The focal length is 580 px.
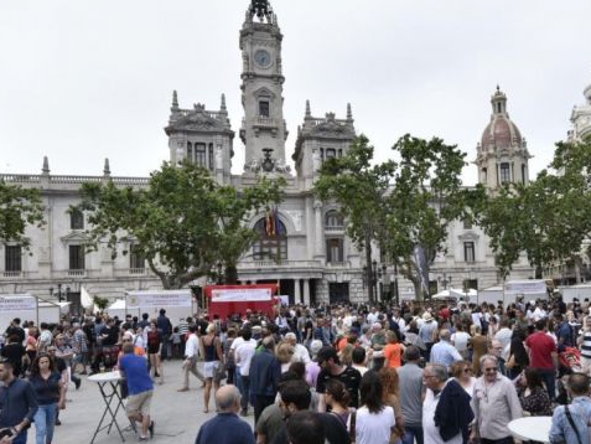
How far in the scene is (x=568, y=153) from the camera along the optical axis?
130 ft

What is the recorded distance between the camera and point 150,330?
17941 millimetres

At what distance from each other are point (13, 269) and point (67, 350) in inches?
1443

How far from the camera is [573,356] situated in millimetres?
10055

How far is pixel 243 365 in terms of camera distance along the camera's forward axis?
11.5 meters

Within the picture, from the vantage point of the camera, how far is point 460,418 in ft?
19.3

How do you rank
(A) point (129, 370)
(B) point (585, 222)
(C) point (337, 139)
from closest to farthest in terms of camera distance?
1. (A) point (129, 370)
2. (B) point (585, 222)
3. (C) point (337, 139)

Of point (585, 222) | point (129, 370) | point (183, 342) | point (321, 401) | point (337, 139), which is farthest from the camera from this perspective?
point (337, 139)

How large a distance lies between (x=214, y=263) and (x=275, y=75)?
90.4ft

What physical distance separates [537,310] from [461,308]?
4.59 metres

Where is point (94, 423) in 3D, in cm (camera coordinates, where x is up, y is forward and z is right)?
(-410, 1220, -404)

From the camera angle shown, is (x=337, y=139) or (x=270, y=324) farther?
(x=337, y=139)

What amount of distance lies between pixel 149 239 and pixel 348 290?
77.6 ft

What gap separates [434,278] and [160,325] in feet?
126

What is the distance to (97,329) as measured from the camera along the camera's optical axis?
20489 mm

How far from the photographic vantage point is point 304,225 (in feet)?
176

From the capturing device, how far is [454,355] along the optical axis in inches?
349

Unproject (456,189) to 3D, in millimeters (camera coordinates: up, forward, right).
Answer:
(2021, 34462, 9862)

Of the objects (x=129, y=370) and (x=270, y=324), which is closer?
(x=129, y=370)

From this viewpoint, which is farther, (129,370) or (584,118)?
(584,118)

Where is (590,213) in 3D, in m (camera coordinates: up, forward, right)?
(0.56, 36.41, 19.62)

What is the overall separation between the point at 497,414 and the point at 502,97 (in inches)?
2495

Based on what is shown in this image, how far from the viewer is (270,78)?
188 ft
